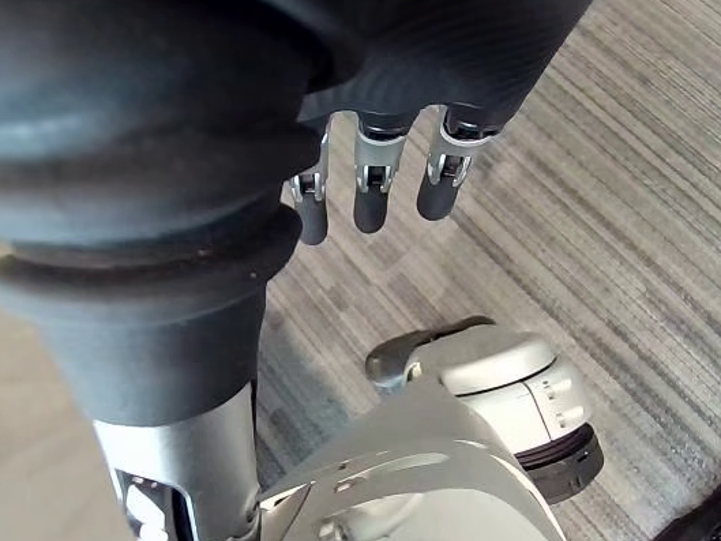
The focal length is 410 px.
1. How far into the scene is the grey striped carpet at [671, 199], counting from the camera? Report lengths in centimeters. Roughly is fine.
54 cm
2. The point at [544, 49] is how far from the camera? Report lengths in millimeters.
80 mm
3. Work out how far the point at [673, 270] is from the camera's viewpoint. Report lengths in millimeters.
535 mm
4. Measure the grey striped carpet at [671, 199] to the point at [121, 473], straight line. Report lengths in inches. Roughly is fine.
26 in
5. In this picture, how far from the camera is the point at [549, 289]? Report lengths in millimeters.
557 mm
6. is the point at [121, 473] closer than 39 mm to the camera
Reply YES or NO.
NO
